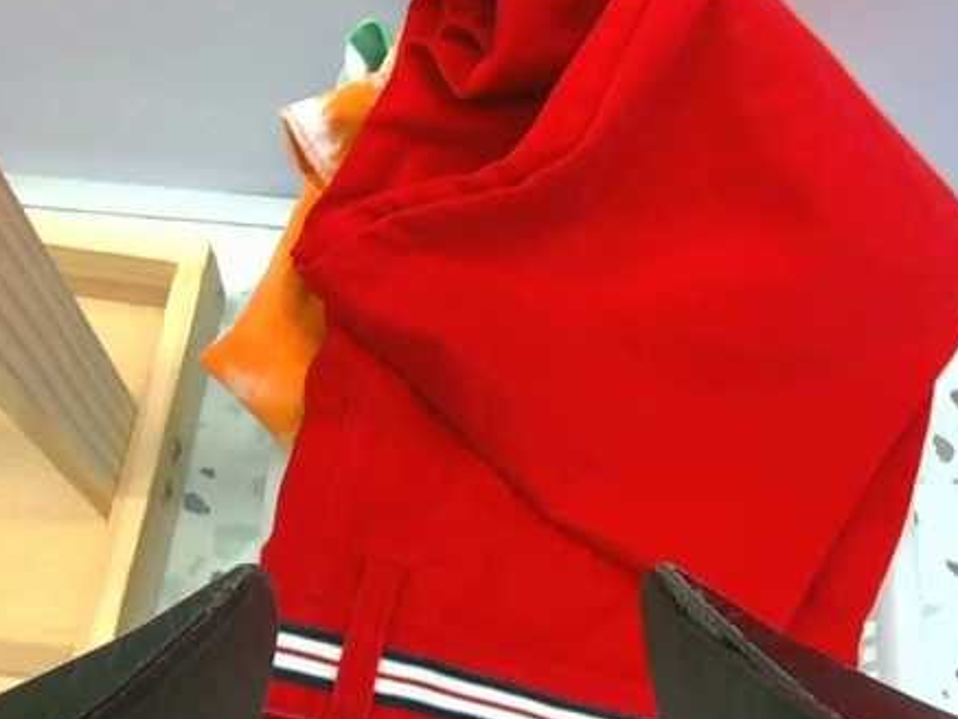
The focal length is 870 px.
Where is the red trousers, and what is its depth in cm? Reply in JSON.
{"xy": [621, 314], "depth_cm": 31.5}
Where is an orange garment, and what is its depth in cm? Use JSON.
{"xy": [270, 349], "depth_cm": 30.7}
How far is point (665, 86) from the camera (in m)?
0.275
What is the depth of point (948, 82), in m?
0.436
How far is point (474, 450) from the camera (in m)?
0.322
